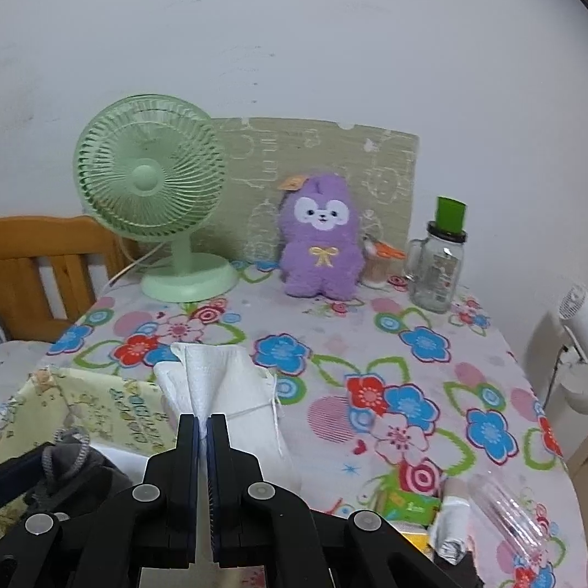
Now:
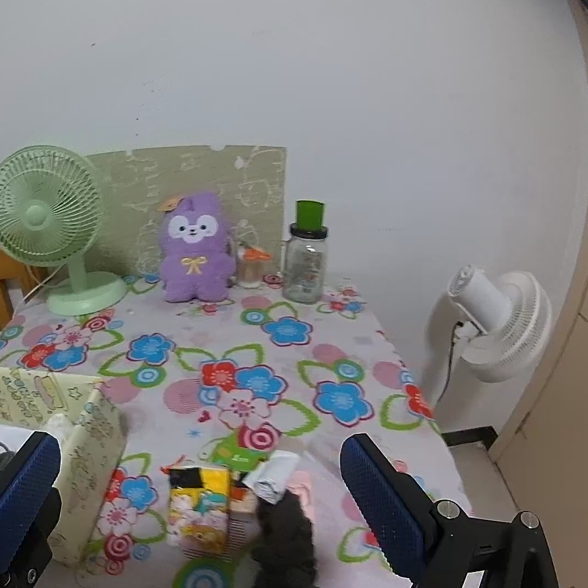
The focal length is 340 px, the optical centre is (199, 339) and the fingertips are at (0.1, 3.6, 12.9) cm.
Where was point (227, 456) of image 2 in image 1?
[401, 504]
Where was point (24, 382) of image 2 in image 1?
[144, 400]
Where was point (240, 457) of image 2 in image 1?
[414, 506]
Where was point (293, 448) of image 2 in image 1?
[460, 493]
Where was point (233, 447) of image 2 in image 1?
[399, 491]
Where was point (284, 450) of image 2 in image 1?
[454, 495]
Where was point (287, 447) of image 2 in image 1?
[454, 491]
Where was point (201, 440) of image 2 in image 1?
[359, 478]
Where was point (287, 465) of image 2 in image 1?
[463, 517]
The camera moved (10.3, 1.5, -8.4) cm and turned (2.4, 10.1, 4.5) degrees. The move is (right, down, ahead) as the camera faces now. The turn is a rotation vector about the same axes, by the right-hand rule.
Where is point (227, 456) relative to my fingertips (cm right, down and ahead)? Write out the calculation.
In image 1: (401, 504)
Lens distortion: too large to triangulate
Estimated depth ≈ 31.3 cm
Right of the camera ≈ 2.7 cm
Down from the camera ≈ 11.2 cm
Offset = (right, down, depth) − fingertips = (2.7, 11.2, 31.3) − (0.1, 3.6, 12.9) = (2.6, 7.6, 18.4) cm
Would the fingertips close on that exact spot? no
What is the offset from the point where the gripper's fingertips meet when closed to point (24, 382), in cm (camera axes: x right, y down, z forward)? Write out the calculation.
In image 1: (144, 400)
Lens distortion: too large to triangulate
Estimated depth ≈ 32.0 cm
Right of the camera ≈ -18.3 cm
Down from the camera ≈ 4.5 cm
Offset = (right, down, depth) − fingertips = (-18.3, 4.5, 32.0) − (0.1, 3.6, 12.9) = (-18.4, 0.9, 19.1) cm
Would the fingertips close on that exact spot? no
